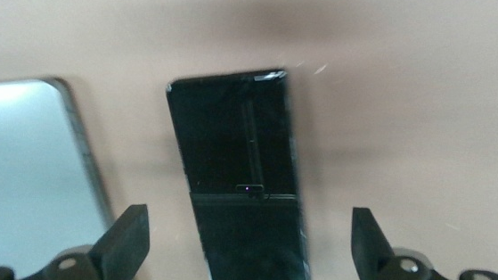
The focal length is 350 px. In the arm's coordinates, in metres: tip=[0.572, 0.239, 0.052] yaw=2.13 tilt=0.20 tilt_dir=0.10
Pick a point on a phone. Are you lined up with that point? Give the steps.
Phone: at (242, 177)
Spot straight below the gripper: (264, 166)
Gap right in the image ≈ -0.014 m
Gap up in the image ≈ -0.009 m
Image right, in the arm's axes = (cos(yaw), sin(yaw)) = (cos(2.13), sin(2.13)) = (-0.531, 0.848)
Image up, in the arm's axes = (-sin(yaw), cos(yaw)) = (-0.848, -0.531)
Move = gap right * image right + gap up * image up = -0.014 * (-0.531, 0.848) + (-0.009) * (-0.848, -0.531) = (0.015, -0.007) m
Target = tip + move = (0.572, 0.239) + (0.015, -0.007) = (0.587, 0.232) m
Distance to move = sqrt(0.015^2 + (-0.007)^2) = 0.017 m
Lined up (within 0.02 m)? 0.017 < 0.02, so yes
